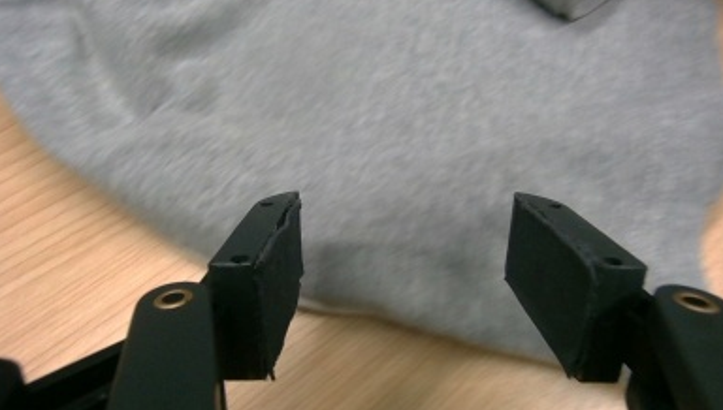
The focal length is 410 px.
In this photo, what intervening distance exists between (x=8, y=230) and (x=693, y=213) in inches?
8.96

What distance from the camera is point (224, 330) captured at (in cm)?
7.1

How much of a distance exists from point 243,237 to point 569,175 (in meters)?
0.116

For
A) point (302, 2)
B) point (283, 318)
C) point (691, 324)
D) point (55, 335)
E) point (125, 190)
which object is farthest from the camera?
point (302, 2)

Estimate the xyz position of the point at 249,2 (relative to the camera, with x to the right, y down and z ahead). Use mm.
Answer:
(-52, -94, 189)

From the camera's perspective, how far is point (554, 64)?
0.546 feet

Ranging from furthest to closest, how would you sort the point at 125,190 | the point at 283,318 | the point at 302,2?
the point at 302,2
the point at 125,190
the point at 283,318

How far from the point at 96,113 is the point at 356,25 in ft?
0.371

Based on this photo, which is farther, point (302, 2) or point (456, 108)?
point (302, 2)

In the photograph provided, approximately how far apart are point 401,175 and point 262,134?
0.179 feet

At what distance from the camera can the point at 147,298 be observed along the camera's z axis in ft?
0.218

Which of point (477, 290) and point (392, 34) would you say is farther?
point (392, 34)

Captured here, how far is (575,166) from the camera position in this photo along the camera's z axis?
14.4cm

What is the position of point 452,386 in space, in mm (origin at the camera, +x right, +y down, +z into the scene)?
(25, 49, 111)

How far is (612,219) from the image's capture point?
13.3 centimetres

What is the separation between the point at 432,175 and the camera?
14.3 centimetres

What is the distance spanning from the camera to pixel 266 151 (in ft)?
0.490

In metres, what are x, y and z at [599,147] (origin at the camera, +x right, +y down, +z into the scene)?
(0.086, -0.021, 0.146)

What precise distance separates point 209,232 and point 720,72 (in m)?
0.205

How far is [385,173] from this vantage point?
14.4 centimetres

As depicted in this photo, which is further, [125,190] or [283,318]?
[125,190]

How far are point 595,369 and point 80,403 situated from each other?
8.3 cm

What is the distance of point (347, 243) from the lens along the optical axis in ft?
0.433
